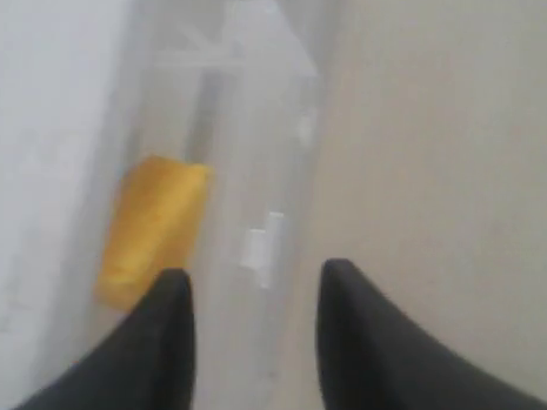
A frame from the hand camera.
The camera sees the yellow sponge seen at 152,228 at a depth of 23.6 cm.
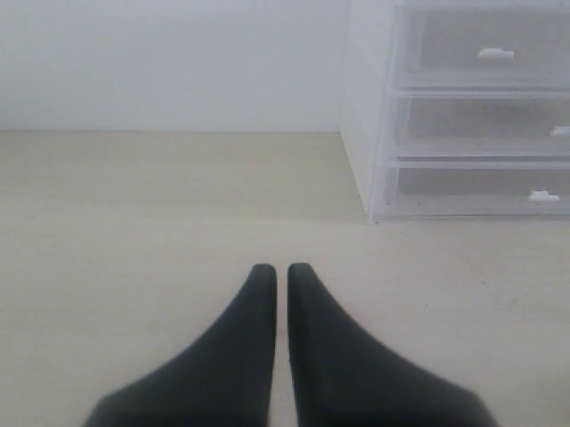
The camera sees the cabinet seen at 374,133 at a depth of 44.6 cm.
